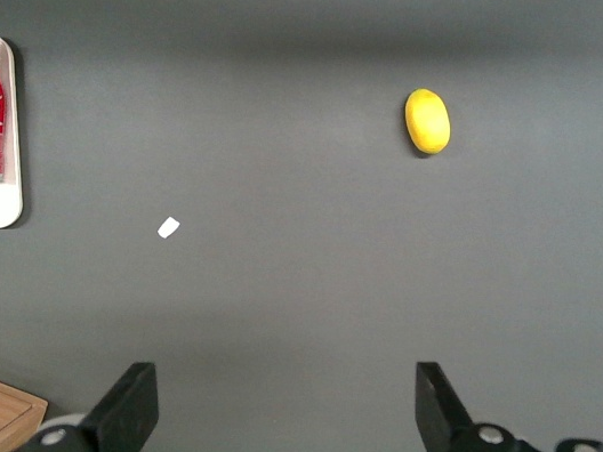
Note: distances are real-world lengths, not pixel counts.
**Question:** How far does point x=59, y=360 sit from point x=248, y=335?
**Answer:** 25.0 cm.

**Question:** I want to know how far point x=318, y=91 is from the camera.
**Answer:** 56.1 cm.

**Question:** How far from the camera would you say point x=248, y=335 is?
**Answer:** 60.6 cm.

**Question:** What's the distance between point x=318, y=91 and point x=412, y=156?
**Answer:** 14.5 cm.

**Question:** How far off is point x=412, y=156 from whoever took this picture?
**Answer:** 56.8 cm.

